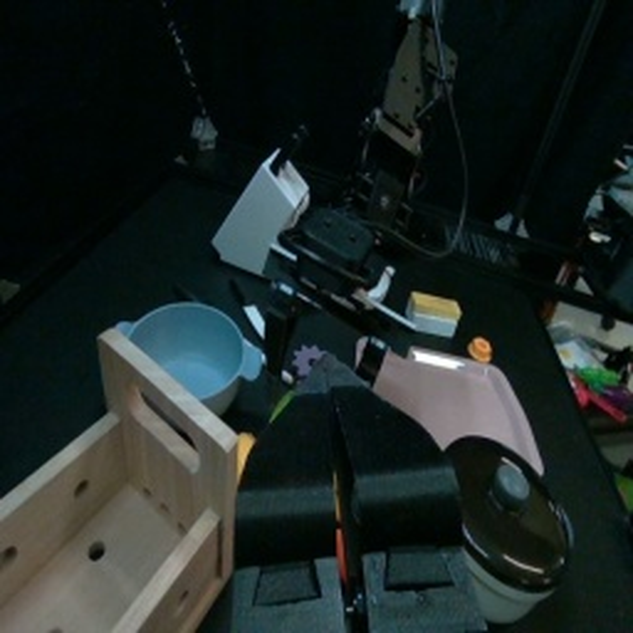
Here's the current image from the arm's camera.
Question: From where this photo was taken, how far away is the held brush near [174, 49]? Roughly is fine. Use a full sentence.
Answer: I don't see the held brush anywhere in the frame.

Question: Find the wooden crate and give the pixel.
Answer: [110, 485]

